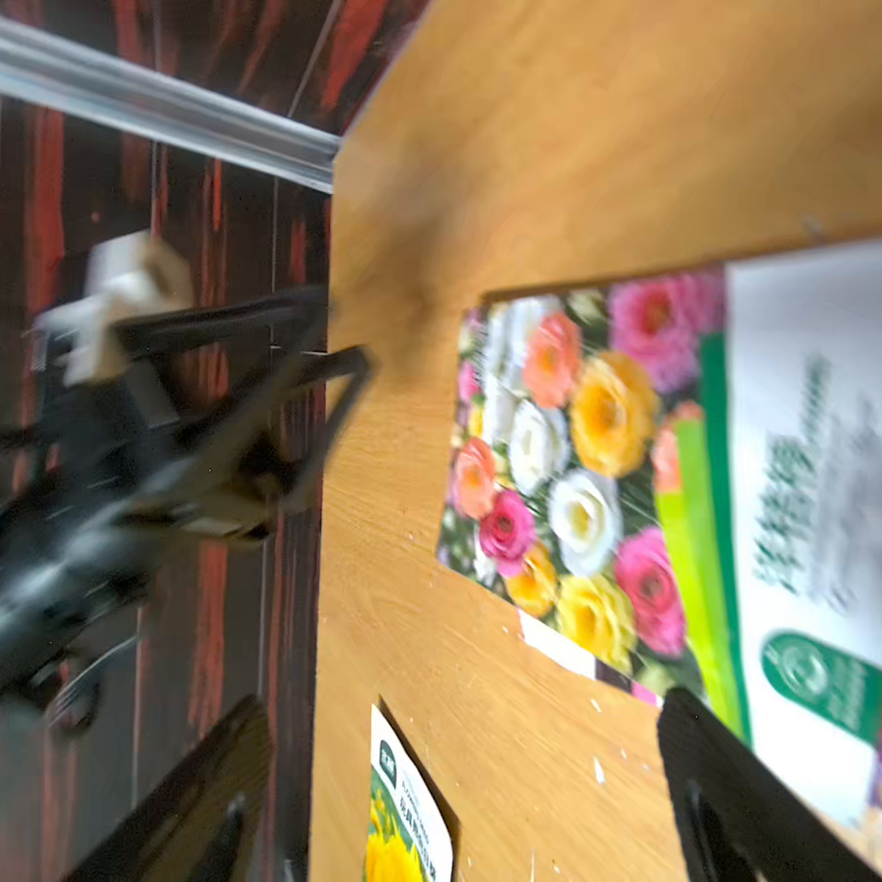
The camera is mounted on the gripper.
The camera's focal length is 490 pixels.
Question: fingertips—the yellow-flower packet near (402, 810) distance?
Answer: 26.7 centimeters

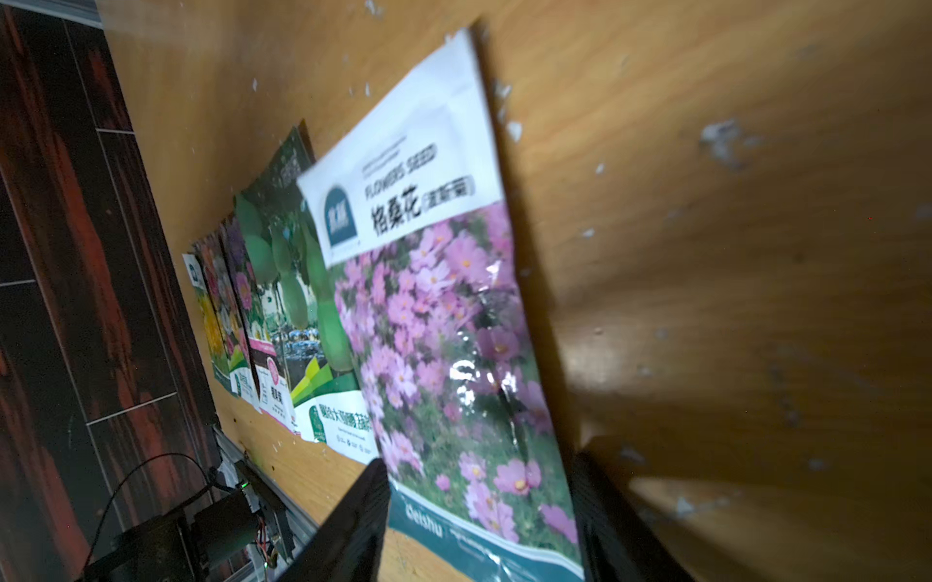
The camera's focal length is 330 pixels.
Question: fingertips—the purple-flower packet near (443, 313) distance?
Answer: 4.6 centimeters

